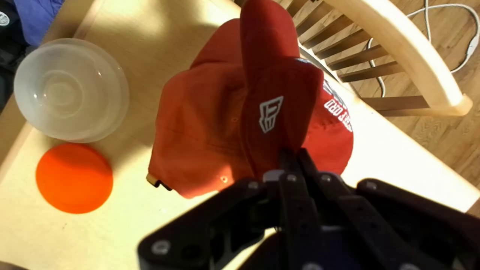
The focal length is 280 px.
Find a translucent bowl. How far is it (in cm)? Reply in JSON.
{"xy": [71, 90], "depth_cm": 50.3}
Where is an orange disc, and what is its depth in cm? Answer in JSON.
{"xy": [74, 177], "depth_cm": 58.1}
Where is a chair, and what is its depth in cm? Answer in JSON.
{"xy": [405, 41], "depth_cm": 45.7}
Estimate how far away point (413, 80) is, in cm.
51.5
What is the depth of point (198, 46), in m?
0.540
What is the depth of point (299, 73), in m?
0.168
